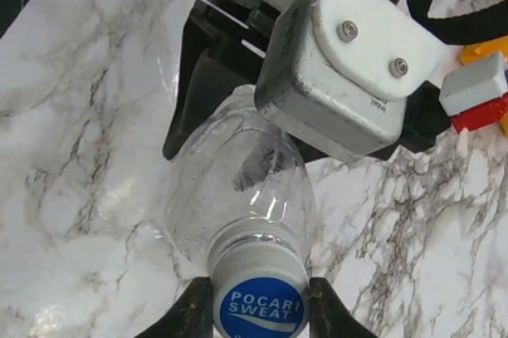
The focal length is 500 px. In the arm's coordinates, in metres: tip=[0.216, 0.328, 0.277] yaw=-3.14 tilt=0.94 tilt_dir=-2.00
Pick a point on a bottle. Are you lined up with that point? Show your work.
Bottle: at (239, 210)
Where the gripper would land, going straight down: (263, 290)
Offset right in the image ≈ 0.008 m, ignoring height (the point only appears left of the landing spot because of the viewpoint)
Offset up in the image ≈ 0.024 m
Image right, in the arm's axes = (cos(yaw), sin(yaw)) = (cos(-3.14), sin(-3.14)) = (-1.000, -0.002)
Image up, in the arm's axes = (-sin(yaw), cos(yaw)) = (0.002, -1.000)
Move = offset right * image right + offset up * image up = 0.008 * (-1.000, -0.002) + 0.024 * (0.002, -1.000) = (-0.008, -0.024) m
Target = tip + move = (0.216, 0.328) + (-0.008, -0.024) = (0.208, 0.304) m
Distance to move = sqrt((-0.008)^2 + (-0.024)^2) = 0.025 m
Lined up (within 0.02 m)? 0.025 >= 0.02, so no
